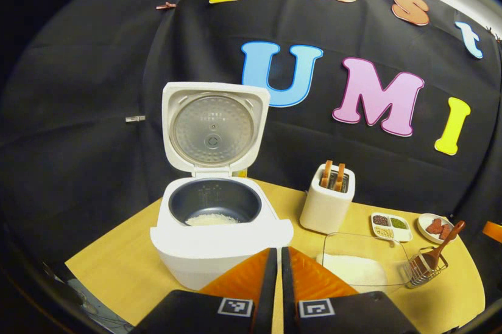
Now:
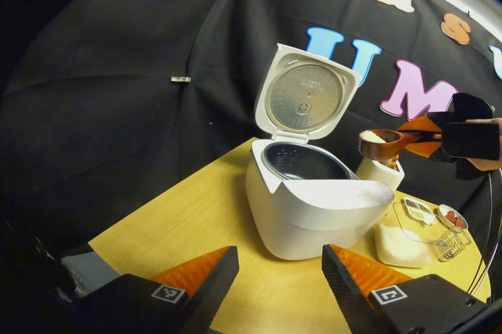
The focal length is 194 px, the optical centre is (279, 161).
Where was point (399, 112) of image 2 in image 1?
[356, 118]
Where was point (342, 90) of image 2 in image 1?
[251, 115]
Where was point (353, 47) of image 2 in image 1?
[291, 55]
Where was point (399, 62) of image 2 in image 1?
[346, 61]
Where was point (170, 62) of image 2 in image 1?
[122, 103]
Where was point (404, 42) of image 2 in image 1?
[350, 37]
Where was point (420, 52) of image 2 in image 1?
[371, 44]
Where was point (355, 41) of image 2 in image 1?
[293, 48]
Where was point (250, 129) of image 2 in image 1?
hidden
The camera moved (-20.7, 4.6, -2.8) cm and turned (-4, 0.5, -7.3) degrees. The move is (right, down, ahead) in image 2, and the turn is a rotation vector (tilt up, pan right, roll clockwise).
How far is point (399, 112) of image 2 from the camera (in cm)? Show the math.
In image 1: (356, 118)
Lens distortion: too large to triangulate
Depth by eye ≈ 69.4 cm
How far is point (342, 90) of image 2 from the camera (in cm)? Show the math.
In image 1: (251, 115)
Lens distortion: too large to triangulate
Depth by eye ≈ 43.9 cm
